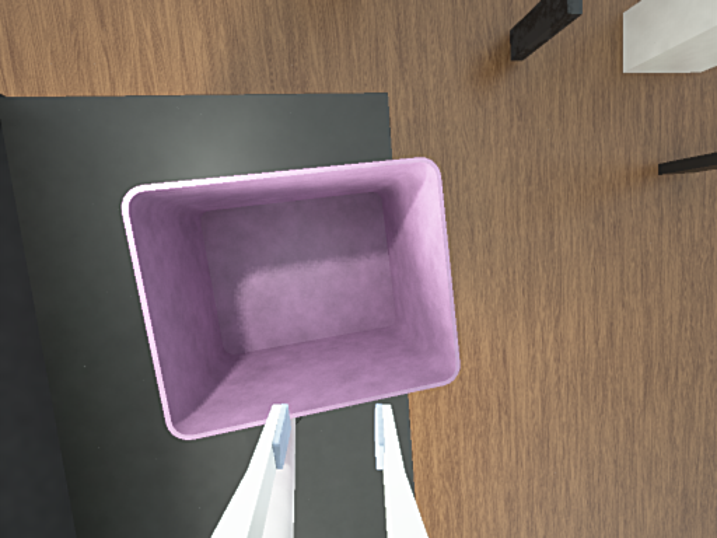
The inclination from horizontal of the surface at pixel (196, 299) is 90 degrees.
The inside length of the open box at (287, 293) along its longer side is 374 millimeters.
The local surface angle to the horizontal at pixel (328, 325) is 0 degrees.
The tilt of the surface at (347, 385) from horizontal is 90 degrees.
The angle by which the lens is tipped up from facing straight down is 11 degrees.
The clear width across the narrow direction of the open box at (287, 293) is 299 millimeters.
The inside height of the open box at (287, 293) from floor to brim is 301 millimeters.
